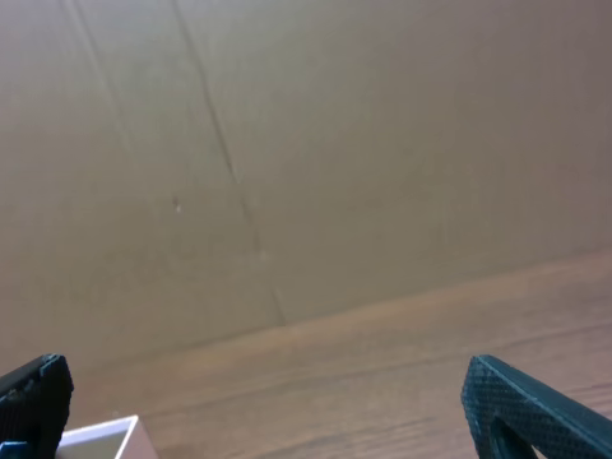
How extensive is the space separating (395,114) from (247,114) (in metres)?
0.201

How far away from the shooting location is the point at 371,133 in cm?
57.8

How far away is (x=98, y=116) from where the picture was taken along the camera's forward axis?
22.53 inches

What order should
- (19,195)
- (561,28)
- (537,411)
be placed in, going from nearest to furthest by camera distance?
1. (537,411)
2. (561,28)
3. (19,195)

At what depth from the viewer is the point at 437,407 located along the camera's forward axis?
1.378ft

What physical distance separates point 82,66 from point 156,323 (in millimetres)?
411

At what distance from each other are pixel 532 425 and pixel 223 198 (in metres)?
0.562

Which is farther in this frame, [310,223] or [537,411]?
[310,223]

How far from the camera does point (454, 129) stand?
0.575m

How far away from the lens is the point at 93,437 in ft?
1.168

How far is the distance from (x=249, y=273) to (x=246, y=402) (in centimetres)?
20.0

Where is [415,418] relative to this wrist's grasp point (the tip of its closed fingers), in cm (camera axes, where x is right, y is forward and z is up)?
(11.5, 32.1, -15.0)

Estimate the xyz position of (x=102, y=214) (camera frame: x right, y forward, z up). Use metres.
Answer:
(-0.319, 0.617, 0.023)

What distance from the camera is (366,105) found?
1.858 feet

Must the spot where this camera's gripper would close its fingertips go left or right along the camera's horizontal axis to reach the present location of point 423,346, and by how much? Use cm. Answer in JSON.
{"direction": "right", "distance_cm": 15.2}

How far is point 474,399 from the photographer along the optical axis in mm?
95

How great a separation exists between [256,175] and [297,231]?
10.3 cm

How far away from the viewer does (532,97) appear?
562 millimetres

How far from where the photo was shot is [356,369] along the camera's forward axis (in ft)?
1.681

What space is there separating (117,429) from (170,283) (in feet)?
1.024

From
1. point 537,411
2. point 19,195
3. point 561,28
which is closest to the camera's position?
point 537,411

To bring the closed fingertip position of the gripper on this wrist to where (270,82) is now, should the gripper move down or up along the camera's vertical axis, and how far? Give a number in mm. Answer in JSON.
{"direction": "up", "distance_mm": 234}

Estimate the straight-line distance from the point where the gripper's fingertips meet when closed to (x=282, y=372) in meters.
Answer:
0.475

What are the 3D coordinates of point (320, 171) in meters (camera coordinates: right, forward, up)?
(0.019, 0.594, 0.082)

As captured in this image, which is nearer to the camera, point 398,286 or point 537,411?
point 537,411

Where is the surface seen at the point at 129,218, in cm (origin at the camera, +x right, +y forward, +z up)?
(-27.5, 61.8, 1.7)

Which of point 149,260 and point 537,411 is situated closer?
point 537,411
